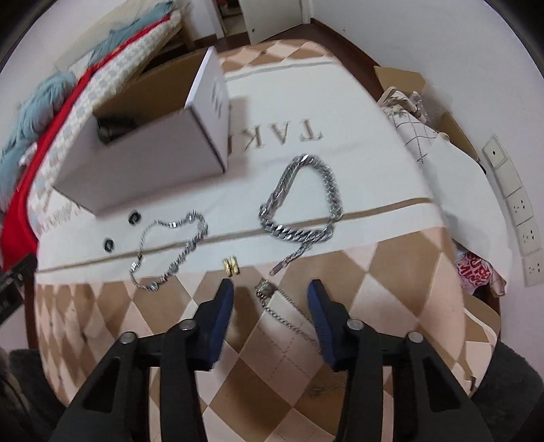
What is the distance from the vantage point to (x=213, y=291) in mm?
137

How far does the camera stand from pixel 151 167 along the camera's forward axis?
142 mm

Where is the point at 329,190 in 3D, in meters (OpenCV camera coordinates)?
(0.043, -0.030, 0.149)

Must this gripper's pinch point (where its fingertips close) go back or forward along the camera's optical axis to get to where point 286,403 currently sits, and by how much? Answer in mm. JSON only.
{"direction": "back", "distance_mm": 26}

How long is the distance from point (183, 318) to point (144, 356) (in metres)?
0.075

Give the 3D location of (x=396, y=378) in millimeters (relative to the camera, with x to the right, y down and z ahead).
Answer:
(50, 58, 56)

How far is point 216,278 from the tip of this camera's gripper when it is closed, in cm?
4.0

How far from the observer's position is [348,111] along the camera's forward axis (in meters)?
0.175

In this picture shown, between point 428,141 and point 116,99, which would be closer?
point 116,99

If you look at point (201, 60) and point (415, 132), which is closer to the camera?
point (201, 60)

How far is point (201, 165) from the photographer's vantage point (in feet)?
0.502

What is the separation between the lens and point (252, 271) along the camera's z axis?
0.137 m

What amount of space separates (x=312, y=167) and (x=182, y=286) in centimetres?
13.4

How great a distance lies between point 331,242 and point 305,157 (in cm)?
7.3

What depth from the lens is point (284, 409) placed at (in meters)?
0.102

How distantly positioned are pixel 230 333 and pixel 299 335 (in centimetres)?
4.5

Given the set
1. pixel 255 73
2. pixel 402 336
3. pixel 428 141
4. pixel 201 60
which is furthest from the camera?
pixel 428 141

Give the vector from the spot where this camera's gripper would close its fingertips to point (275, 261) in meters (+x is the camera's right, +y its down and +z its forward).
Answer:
(0.002, -0.016, 0.008)

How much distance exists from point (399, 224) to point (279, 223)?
8.8cm

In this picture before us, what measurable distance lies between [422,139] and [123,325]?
27.64 inches

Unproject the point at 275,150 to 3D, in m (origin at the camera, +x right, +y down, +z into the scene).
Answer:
(0.005, -0.068, 0.168)

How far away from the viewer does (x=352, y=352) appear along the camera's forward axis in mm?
65

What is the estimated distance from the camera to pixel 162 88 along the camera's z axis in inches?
6.86

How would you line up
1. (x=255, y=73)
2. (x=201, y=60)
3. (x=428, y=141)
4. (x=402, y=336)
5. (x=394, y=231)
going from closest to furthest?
(x=402, y=336), (x=394, y=231), (x=201, y=60), (x=255, y=73), (x=428, y=141)

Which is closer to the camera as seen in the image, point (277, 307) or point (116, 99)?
point (277, 307)

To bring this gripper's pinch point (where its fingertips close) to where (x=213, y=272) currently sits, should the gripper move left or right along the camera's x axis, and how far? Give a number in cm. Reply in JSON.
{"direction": "left", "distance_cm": 4.1}

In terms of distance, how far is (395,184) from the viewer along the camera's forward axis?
0.465 ft
